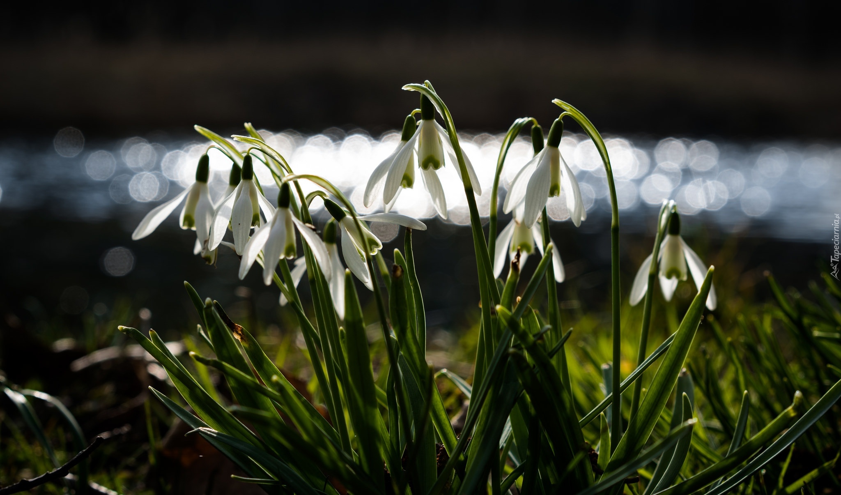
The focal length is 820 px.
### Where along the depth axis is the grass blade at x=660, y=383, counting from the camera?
209mm

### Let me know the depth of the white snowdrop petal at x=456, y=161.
202mm

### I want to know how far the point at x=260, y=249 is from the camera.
175mm

